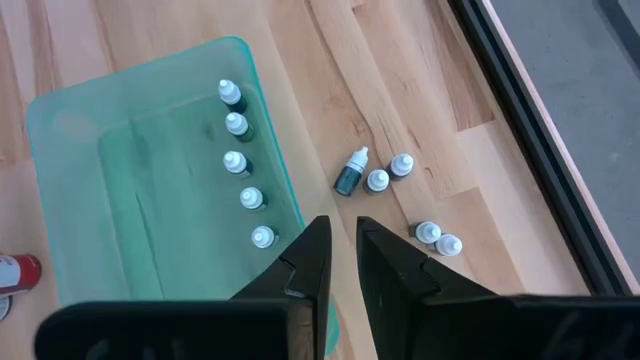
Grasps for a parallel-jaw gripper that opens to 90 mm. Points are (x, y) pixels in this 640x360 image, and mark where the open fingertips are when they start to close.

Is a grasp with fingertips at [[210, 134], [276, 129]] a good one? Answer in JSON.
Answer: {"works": true}

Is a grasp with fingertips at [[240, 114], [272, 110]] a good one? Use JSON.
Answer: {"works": false, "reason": "slips"}

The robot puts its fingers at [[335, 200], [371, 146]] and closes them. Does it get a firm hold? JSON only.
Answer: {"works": true}

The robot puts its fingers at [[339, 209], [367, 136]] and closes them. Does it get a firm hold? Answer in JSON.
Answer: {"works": true}

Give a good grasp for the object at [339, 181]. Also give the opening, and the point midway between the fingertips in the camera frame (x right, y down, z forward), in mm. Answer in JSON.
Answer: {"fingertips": [[345, 203], [359, 142]], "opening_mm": 60, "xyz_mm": [32, -4, 304]}

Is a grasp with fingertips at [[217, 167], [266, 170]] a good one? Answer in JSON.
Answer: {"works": true}

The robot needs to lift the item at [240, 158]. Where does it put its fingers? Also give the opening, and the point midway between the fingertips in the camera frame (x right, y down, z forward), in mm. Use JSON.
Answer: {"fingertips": [[228, 184], [255, 151]], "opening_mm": 39, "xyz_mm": [-69, -9, 297]}

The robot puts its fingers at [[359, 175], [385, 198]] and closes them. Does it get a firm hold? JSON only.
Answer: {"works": true}

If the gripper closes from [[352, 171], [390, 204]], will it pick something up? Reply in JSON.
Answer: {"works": true}

